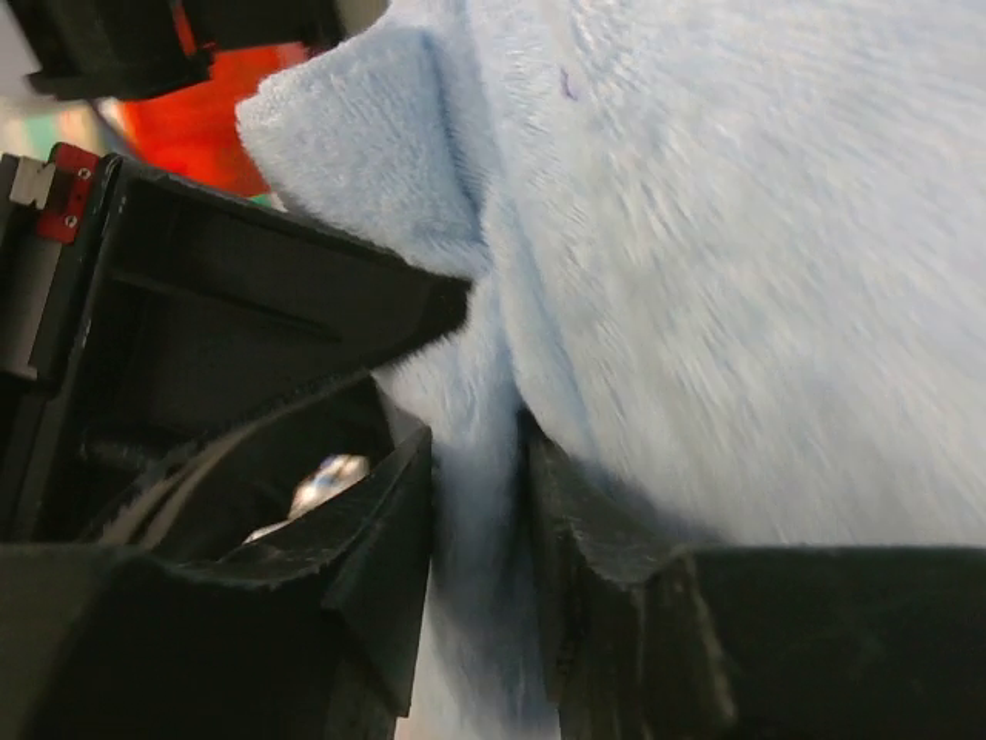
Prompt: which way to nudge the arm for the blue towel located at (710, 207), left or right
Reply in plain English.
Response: To line up with the blue towel located at (710, 207), the gripper must shift right.

